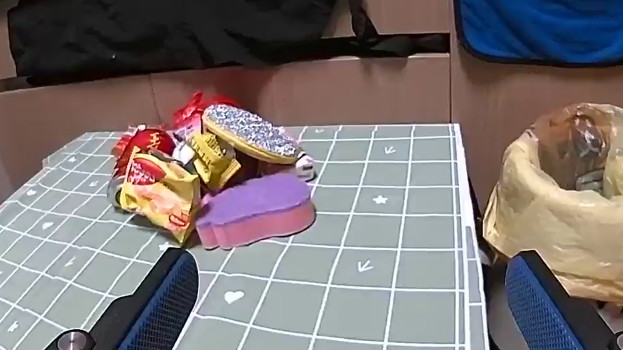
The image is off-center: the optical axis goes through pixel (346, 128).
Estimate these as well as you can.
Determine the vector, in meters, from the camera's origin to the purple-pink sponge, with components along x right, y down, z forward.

[-0.084, 0.070, 0.366]

